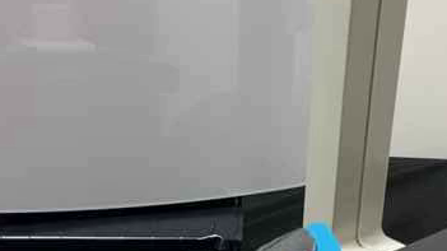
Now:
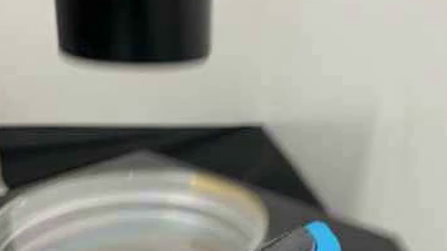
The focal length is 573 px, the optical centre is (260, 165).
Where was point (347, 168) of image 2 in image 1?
out of view
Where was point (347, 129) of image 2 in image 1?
out of view
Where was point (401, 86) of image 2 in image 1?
out of view
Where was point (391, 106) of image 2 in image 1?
out of view
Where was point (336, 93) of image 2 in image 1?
out of view
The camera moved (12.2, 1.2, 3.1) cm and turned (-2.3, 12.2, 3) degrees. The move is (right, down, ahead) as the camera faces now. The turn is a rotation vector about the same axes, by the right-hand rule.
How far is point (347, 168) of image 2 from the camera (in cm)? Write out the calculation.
Match in image 1: out of view, so can't triangulate
Estimated depth: about 59.7 cm
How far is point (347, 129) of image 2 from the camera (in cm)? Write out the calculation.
Match in image 1: out of view, so can't triangulate
Estimated depth: about 59.1 cm
